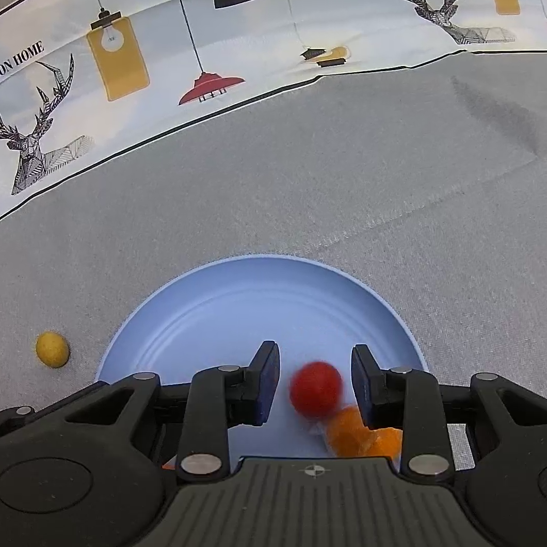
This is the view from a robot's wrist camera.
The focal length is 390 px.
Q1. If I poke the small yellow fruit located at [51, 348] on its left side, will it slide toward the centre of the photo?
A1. Yes.

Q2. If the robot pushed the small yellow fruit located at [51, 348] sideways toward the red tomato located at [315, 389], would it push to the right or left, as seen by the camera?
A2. Right.

